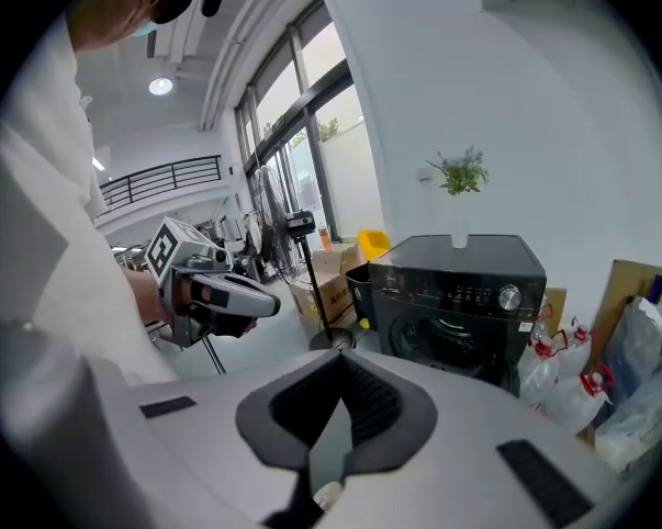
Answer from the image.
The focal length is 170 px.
Input: The spot at [190, 291] and the spot at [412, 170]: distance (centimeters)?
Output: Looks like 131 cm.
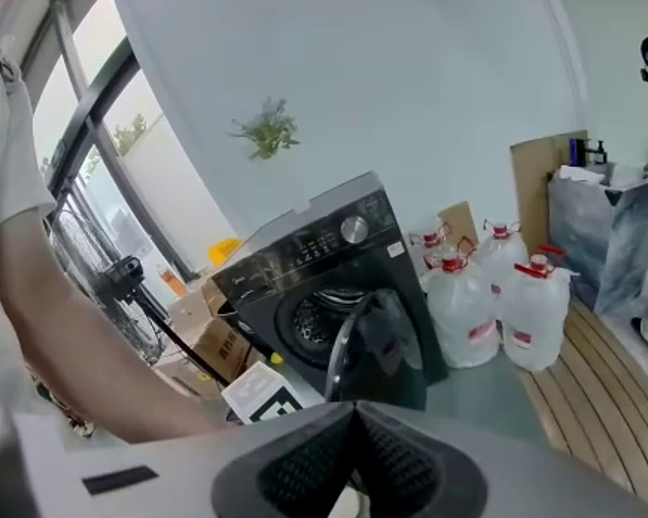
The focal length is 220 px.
Input: The spot at [367, 265] and the spot at [186, 356]: distance (centimeters)?
Output: Looks like 128 cm.
